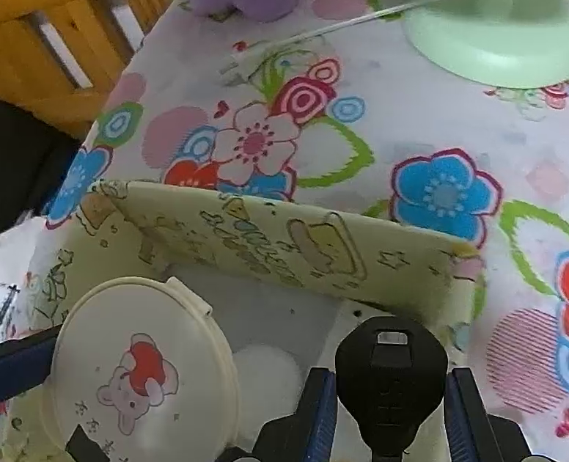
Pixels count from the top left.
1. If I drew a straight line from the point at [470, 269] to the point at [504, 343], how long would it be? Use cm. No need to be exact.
About 10 cm, straight-line.
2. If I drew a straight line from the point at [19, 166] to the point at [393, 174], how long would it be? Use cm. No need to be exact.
About 72 cm, straight-line.
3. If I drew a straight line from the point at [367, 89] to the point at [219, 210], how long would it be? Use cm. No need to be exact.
About 20 cm, straight-line.
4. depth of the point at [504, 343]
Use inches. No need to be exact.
The camera is 9 in from the point at [504, 343].
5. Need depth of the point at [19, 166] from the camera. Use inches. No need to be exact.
I'd say 29 in.
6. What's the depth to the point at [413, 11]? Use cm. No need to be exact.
Somewhere near 36 cm.
